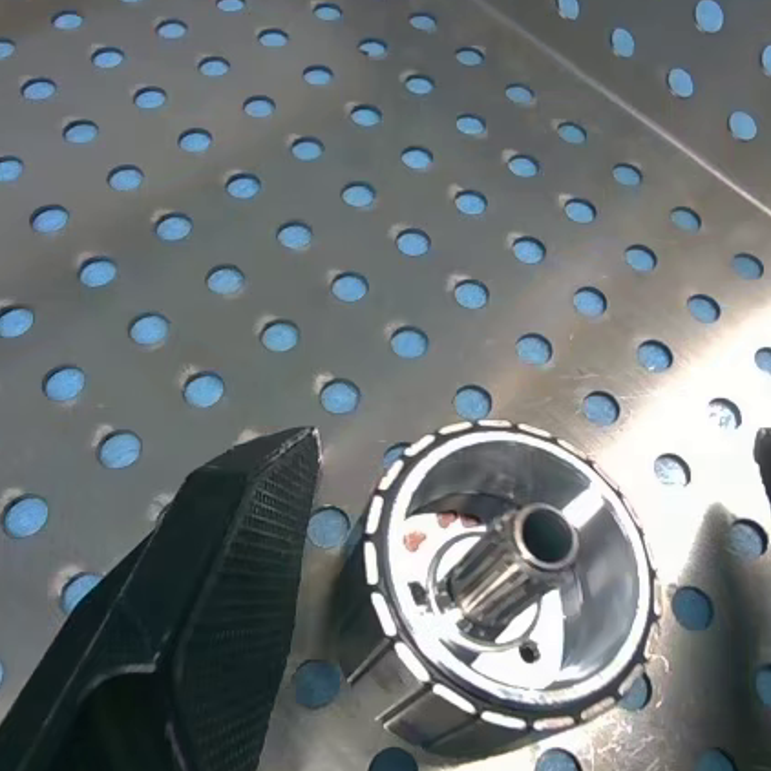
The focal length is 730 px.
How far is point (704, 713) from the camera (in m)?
0.10
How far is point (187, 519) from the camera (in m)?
0.07
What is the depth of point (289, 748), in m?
0.09
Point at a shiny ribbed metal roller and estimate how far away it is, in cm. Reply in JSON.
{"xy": [496, 605], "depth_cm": 9.0}
